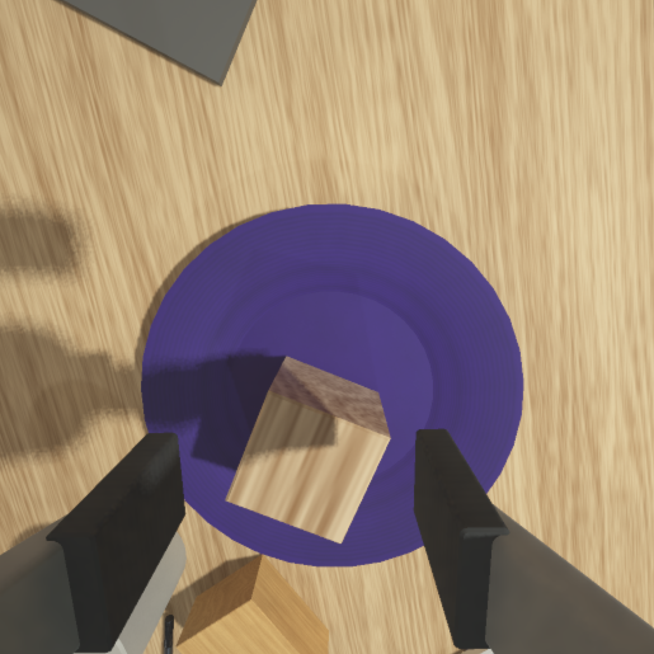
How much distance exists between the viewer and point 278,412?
14.1cm

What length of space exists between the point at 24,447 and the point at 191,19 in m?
0.22

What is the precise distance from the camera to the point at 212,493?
0.19 meters

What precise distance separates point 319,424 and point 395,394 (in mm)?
60

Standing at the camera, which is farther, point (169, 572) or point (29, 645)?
point (169, 572)

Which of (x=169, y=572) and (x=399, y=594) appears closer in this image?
(x=169, y=572)

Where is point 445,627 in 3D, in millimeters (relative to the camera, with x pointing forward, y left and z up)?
(219, -67, -170)

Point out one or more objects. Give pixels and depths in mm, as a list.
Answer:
- block (254, 627): 189 mm
- cube (311, 451): 143 mm
- plate (349, 327): 183 mm

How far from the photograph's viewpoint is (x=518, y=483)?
0.657 feet

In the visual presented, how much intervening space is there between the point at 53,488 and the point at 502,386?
238 millimetres

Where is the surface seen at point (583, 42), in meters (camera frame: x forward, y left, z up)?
(0.160, -0.109, 0.121)

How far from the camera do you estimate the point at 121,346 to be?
0.19m

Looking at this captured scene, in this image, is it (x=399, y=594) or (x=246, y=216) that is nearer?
(x=246, y=216)

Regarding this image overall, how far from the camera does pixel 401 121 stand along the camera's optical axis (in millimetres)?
168

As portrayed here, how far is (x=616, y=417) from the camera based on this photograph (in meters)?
0.19

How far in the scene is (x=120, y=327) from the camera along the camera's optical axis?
19.1cm

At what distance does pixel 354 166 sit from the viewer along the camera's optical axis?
173 millimetres

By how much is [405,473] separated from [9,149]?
0.796 feet
